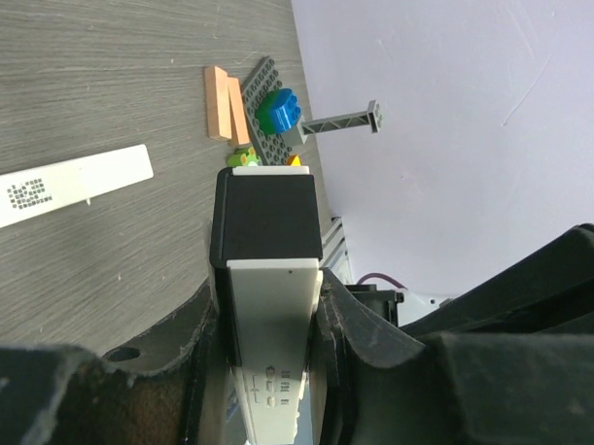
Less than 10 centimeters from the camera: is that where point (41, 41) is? no
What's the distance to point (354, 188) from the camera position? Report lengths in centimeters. approximately 79.9 centimeters
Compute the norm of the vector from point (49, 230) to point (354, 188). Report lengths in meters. approximately 0.602 meters
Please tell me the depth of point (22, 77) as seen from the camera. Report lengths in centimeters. approximately 25.5 centimeters
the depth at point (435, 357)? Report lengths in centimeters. approximately 3.9 centimeters
